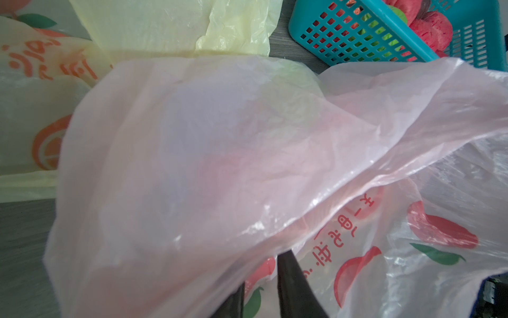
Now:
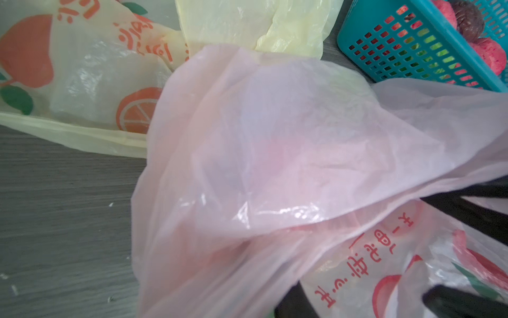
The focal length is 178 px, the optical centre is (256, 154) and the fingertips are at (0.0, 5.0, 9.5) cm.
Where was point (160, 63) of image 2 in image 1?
[80, 84]
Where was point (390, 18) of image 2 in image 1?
[333, 5]
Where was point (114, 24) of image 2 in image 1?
[5, 47]
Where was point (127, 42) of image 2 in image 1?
[24, 68]
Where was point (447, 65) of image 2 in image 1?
[393, 47]
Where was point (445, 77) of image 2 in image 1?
[392, 59]
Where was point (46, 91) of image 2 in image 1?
out of view
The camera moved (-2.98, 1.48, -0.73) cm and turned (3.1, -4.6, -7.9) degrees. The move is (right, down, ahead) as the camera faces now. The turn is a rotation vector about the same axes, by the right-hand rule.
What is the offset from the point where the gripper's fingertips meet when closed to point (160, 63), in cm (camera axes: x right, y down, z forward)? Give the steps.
Match in image 1: (80, 84)
Lens distortion: small
Without the rotation = (80, 84) rotated by (-3.1, 4.6, 7.9) degrees = (119, 79)
Disparity in x = 119 - 160 = -41 px
Pixels from centre = 119 - 256 = -137 px
Depth = (focal length · move right - pixels from centre · move ahead) / disparity = (178 · (-2.98) - (-137) · (-0.73)) / (-41) = (-530.44 - 100.01) / (-41) = -630.45 / (-41) = 15.4 cm
Right of the camera ≈ -8.4 cm
Down from the camera ≈ -7.4 cm
Offset = (right, down, depth) - fingertips = (-8.4, -7.4, 15.4) - (0.0, 5.0, 9.5) = (-8.4, -12.4, 5.9) cm
Between the fingers? no
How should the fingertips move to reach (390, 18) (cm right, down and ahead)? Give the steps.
Match in image 1: (333, 5)
Lens distortion: small
Without the rotation = (333, 5) rotated by (-3.1, 4.6, 7.9) degrees = (366, 28)
Disparity in x = 366 - 390 = -24 px
Pixels from centre = 366 - 256 = 110 px
Depth = (focal length · move right - pixels from centre · move ahead) / disparity = (178 · (-2.98) - 110 · (-0.73)) / (-24) = (-530.44 - (-80.3)) / (-24) = -450.14 / (-24) = 18.8 cm
Right of the camera ≈ 14.2 cm
Down from the camera ≈ -13.4 cm
Offset = (right, down, depth) - fingertips = (14.2, -13.4, 18.8) - (0.0, 5.0, 9.5) = (14.2, -18.4, 9.3) cm
Between the fingers? no
